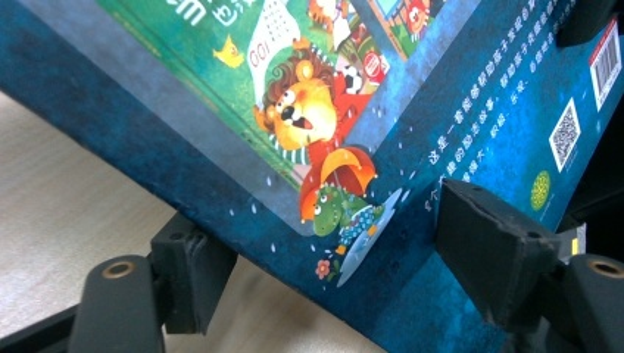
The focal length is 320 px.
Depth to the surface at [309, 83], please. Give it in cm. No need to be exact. 7
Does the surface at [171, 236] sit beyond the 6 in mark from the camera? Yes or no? no
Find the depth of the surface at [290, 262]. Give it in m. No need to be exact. 0.07
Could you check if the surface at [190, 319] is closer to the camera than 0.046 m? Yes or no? no
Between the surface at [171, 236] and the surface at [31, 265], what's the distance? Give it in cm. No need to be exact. 7
